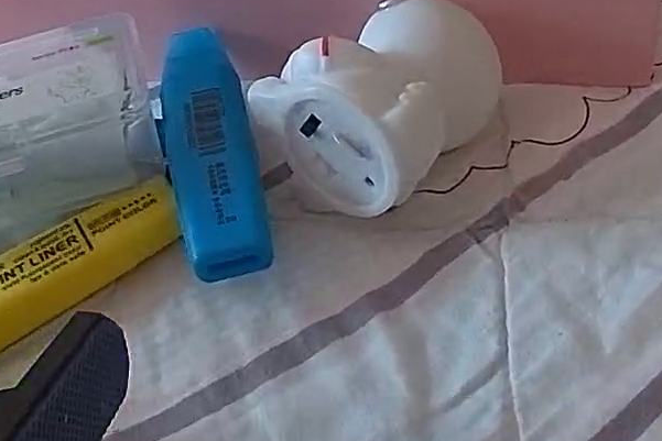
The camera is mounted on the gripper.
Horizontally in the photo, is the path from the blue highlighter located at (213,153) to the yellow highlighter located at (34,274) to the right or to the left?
left
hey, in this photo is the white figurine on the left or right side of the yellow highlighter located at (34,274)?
right
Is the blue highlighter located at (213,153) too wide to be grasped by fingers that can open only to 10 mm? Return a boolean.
True
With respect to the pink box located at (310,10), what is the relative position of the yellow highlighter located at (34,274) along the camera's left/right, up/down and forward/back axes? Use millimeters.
left 72, then down 80, then back 54
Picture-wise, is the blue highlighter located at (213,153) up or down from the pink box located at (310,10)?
down
